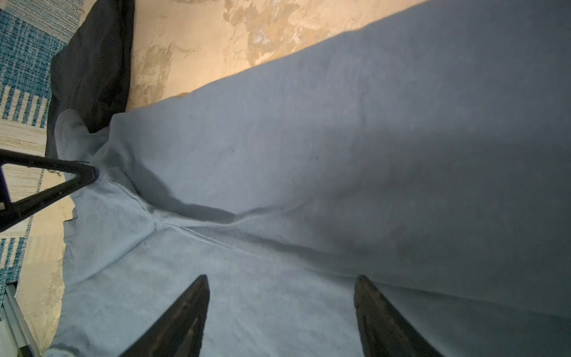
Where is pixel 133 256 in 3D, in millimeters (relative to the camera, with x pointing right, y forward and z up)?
(-174, 234, -87)

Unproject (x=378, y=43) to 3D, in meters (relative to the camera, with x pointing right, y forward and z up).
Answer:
(0.065, 0.134, 0.083)

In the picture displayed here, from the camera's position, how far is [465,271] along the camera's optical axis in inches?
3.94

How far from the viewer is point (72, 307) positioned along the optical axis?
0.969ft

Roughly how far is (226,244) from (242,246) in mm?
18

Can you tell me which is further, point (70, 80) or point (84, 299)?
point (70, 80)

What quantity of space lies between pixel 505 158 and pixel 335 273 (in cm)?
10.5

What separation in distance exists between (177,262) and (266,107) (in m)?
0.163

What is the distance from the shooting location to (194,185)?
7.82 inches

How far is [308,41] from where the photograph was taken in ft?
0.529

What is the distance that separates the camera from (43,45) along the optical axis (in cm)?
48.4

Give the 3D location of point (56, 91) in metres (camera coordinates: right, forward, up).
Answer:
(-0.460, 0.408, 0.163)

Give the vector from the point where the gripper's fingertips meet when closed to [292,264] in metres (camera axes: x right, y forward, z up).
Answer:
(0.009, 0.048, -0.008)

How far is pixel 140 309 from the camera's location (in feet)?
0.710

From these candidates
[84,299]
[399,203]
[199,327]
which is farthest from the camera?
[84,299]

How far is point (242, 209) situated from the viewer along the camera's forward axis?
16.8 cm

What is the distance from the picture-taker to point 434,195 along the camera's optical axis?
11.0 cm

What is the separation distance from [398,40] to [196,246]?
0.219 m

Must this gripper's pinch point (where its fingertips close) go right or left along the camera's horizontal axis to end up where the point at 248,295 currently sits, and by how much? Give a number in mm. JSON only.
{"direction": "left", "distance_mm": 25}

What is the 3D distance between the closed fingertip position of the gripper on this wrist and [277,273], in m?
0.056

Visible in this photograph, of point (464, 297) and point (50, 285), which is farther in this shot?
point (50, 285)

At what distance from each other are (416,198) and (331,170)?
0.051 metres

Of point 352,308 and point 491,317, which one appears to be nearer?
point 491,317

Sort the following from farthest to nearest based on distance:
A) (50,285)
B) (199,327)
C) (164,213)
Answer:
1. (50,285)
2. (164,213)
3. (199,327)

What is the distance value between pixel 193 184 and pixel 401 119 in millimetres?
182

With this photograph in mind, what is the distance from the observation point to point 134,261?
0.231 m

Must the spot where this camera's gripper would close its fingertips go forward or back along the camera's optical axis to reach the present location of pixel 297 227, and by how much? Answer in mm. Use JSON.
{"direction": "forward", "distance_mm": 50}
